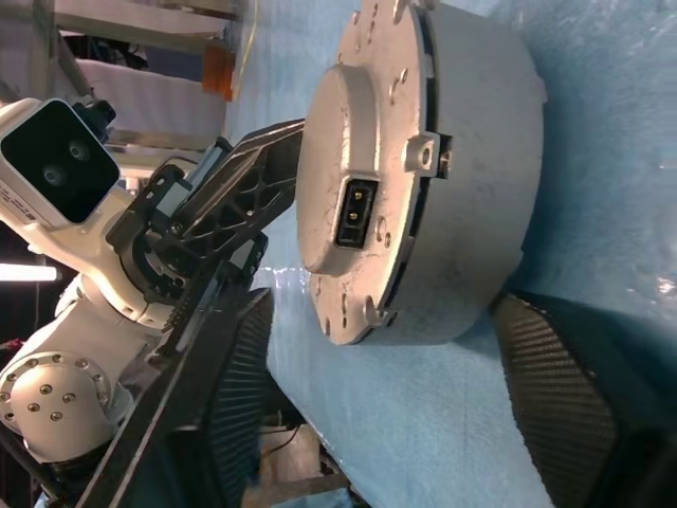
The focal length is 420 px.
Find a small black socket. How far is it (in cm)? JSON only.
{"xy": [354, 212], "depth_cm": 9.7}
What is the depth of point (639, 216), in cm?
7.6
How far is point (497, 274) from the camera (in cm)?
9.1
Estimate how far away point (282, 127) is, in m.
0.138
